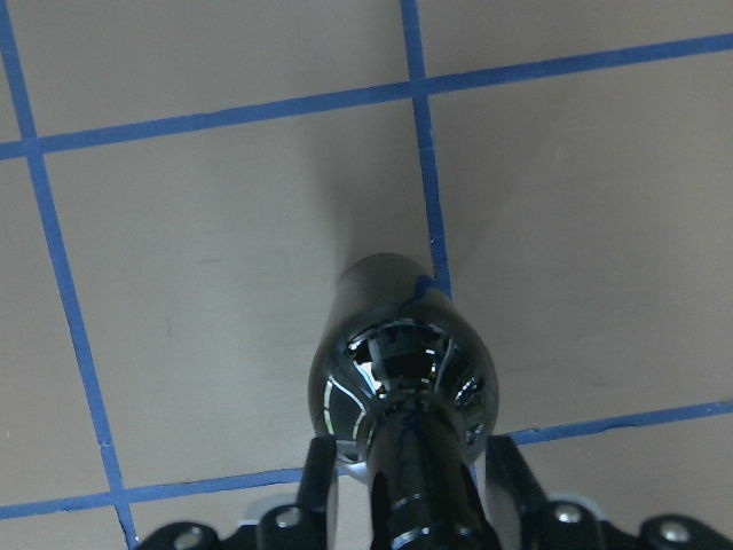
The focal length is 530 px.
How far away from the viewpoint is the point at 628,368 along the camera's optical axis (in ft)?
1.181

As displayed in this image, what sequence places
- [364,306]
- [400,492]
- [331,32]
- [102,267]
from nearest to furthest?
[400,492] → [364,306] → [331,32] → [102,267]

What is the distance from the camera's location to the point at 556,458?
1.217 ft

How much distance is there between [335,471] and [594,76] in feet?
0.964

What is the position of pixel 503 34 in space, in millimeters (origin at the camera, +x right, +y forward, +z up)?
(79, 319, 144)

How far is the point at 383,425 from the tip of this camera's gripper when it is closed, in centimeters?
1.5

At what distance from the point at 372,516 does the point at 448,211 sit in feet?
0.781

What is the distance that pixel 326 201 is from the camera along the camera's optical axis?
334 millimetres

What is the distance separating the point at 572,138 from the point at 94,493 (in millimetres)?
398

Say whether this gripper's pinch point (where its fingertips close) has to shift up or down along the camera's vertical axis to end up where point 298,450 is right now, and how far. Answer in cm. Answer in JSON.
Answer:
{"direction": "down", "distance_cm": 6.3}

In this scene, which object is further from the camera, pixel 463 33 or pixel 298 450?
pixel 298 450

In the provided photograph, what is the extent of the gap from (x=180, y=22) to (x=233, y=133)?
0.070 metres

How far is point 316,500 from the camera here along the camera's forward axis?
120 millimetres

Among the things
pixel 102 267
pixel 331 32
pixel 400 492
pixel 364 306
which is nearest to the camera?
pixel 400 492

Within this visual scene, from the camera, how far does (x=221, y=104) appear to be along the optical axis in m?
0.322

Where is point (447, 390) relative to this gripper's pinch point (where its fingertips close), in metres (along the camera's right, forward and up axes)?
(0.014, 0.023, 0.018)

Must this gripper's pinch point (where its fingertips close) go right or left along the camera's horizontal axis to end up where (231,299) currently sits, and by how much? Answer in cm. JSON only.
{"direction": "left", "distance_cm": 10.3}

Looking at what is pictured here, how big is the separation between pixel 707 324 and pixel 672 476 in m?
0.112

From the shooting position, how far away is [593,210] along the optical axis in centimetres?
34.0

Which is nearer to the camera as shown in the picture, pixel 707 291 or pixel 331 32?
pixel 331 32

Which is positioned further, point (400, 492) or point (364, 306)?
point (364, 306)

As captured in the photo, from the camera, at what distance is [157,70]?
31.8cm

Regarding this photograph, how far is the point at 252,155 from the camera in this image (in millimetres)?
328

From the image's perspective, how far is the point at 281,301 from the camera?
345mm

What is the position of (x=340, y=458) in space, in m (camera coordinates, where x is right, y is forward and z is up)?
(-0.011, 0.189, -0.066)

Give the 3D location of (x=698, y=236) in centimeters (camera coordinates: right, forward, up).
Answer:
(21.3, 34.5, 2.4)

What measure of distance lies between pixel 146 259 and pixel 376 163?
159 mm
